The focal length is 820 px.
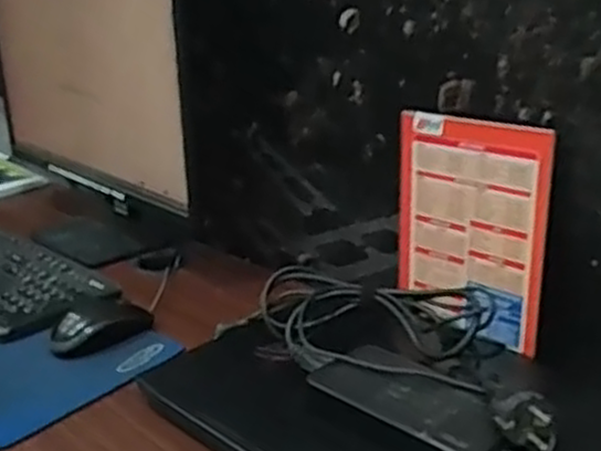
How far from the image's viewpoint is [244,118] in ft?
3.148

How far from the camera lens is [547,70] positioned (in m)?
0.654

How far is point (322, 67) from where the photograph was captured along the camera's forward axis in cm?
85.1

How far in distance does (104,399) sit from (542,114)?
1.425 feet

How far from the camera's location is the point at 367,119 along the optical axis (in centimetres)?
81.5

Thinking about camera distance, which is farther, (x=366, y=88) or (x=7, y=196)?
(x=7, y=196)

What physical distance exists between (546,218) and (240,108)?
1.372ft

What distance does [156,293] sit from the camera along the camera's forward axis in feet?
2.934

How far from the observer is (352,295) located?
72.3 cm

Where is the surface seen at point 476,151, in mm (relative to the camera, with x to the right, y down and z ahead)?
(147, -61, 697)

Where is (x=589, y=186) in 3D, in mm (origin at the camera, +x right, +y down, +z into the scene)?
(226, -30, 657)

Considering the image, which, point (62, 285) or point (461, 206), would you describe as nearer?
point (461, 206)

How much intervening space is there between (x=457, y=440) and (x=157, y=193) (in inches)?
21.14

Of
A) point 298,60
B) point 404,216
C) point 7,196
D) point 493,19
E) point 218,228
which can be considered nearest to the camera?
point 493,19

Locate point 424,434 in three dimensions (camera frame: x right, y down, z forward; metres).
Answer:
(0.083, 0.140, 0.542)

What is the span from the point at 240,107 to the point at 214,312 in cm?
24.3

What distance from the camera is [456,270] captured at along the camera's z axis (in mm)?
739

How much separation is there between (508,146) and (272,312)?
0.813 ft

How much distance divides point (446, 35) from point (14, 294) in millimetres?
525

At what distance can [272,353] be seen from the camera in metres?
0.724

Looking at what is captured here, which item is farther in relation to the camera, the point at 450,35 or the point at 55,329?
the point at 55,329

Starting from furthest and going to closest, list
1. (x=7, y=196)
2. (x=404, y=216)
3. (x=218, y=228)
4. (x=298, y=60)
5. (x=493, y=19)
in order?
(x=7, y=196)
(x=218, y=228)
(x=298, y=60)
(x=404, y=216)
(x=493, y=19)

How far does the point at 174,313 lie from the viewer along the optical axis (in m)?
0.861
